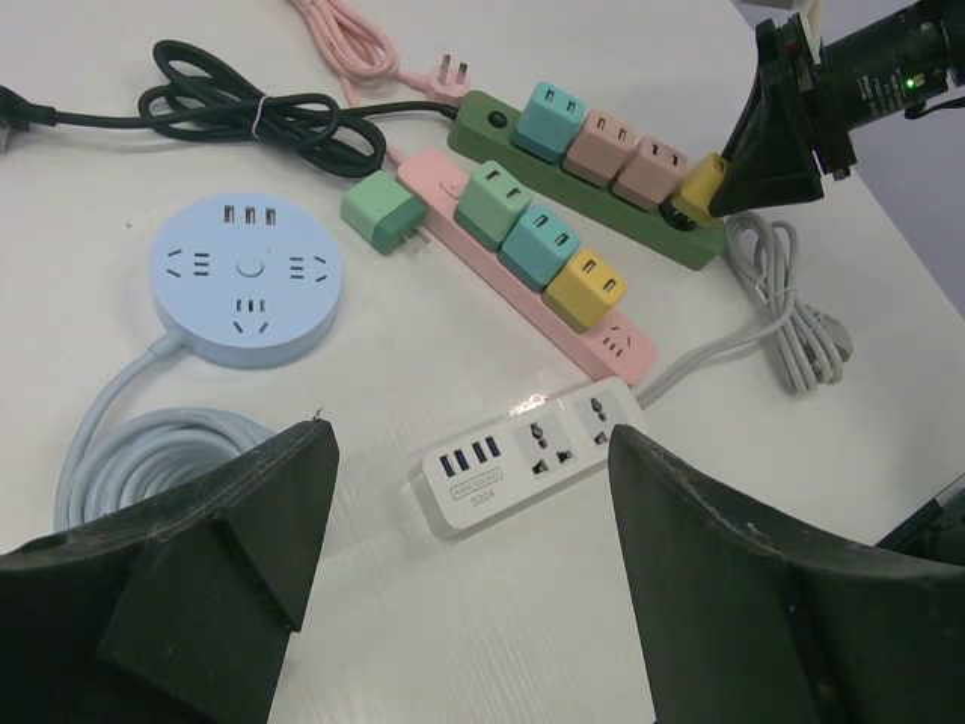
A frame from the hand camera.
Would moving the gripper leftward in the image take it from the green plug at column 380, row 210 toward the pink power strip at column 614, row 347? no
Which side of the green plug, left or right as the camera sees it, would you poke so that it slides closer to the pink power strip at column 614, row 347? left
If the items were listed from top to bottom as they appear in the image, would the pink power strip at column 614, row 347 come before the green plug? no
